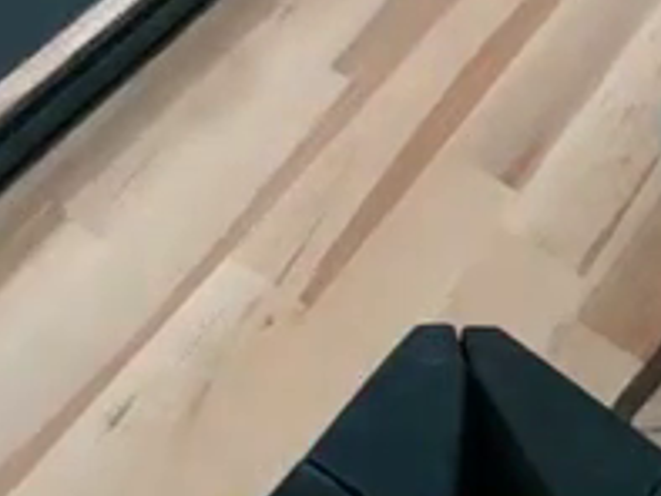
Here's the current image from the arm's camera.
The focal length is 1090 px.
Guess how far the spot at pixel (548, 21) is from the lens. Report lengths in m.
About 0.581 meters from the camera.
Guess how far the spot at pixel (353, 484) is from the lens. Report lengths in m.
About 0.071 meters from the camera.
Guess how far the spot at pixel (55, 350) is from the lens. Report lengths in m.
About 0.450 meters from the camera.
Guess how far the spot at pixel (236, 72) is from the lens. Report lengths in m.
About 0.537 meters from the camera.
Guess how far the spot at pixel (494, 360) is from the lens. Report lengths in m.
About 0.095 meters from the camera.
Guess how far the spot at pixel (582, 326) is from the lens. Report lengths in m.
About 0.484 meters from the camera.
